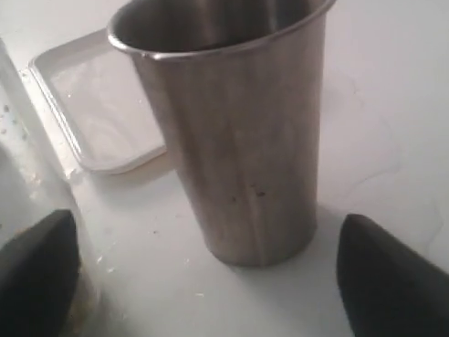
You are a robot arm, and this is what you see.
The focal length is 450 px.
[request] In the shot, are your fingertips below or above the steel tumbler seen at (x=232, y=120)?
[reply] Below.
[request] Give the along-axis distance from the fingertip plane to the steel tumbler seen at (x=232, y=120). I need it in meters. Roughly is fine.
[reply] 0.04 m forward.
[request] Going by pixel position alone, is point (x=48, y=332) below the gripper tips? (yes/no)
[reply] Yes.
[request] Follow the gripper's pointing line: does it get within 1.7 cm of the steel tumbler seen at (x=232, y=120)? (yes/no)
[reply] No
